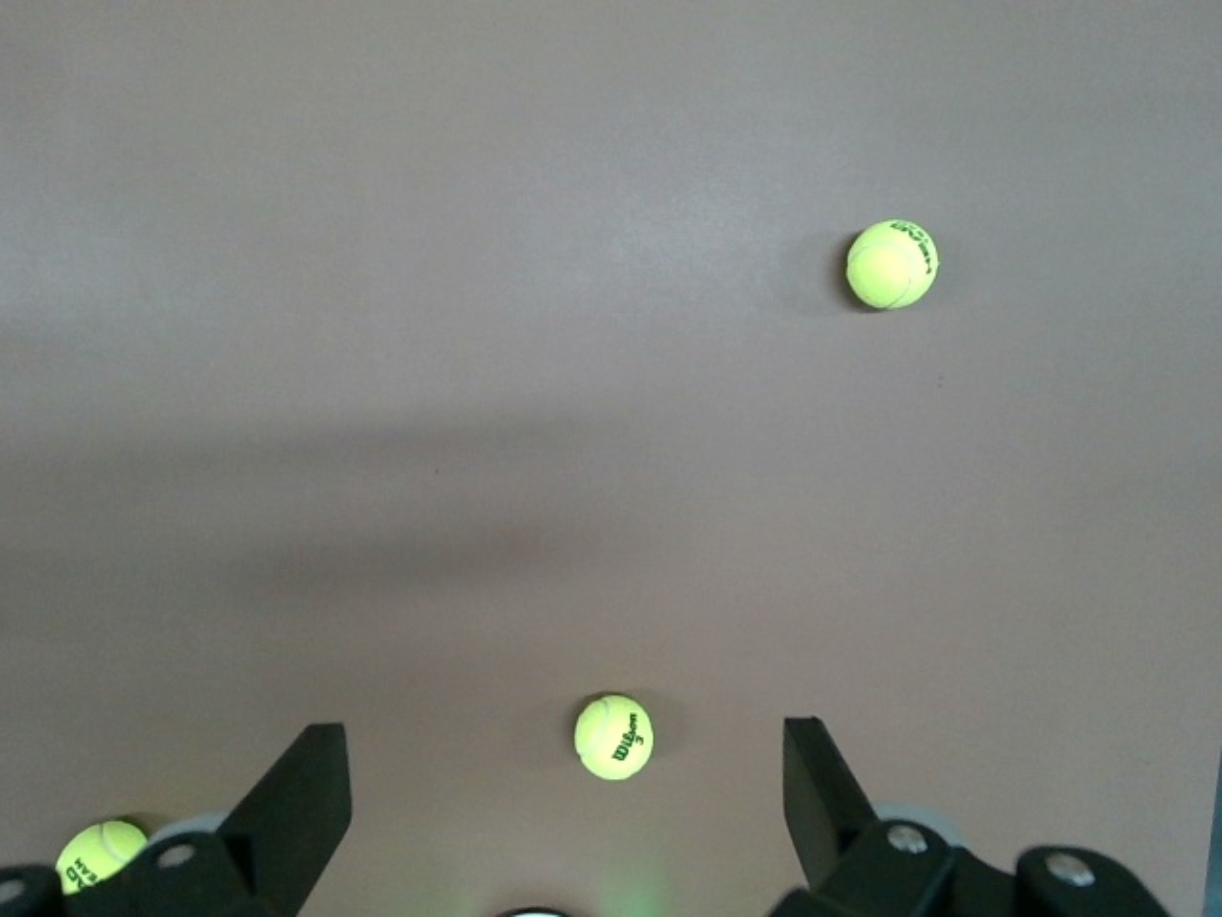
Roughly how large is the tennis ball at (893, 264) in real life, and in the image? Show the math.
Actual size ≈ 6.5 cm
Edges: (848, 264), (938, 264)
Size in pixels = 938 - 848 = 90 px
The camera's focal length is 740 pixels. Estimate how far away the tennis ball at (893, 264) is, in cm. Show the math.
Distance from the camera = focal length · actual size / size in pixels = 740 · 6.5 / 90 = 53.4 cm
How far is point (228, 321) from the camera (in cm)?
59.1
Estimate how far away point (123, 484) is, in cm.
61.3
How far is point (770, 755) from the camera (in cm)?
69.0
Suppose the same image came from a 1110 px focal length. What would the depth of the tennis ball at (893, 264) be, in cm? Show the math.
Distance from the camera = focal length · actual size / size in pixels = 1110 · 6.5 / 90 = 80.2 cm
